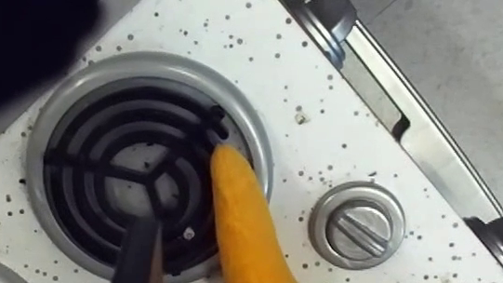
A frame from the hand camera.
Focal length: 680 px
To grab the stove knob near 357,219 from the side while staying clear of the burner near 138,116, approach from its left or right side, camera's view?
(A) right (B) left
(A)
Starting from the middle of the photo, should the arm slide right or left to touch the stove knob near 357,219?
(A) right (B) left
(A)
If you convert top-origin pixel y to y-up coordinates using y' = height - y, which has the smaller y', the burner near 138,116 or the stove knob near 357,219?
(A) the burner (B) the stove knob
(B)
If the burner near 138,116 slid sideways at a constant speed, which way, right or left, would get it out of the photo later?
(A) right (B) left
(A)
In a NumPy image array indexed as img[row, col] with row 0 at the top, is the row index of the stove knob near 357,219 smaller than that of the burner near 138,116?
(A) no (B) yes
(A)
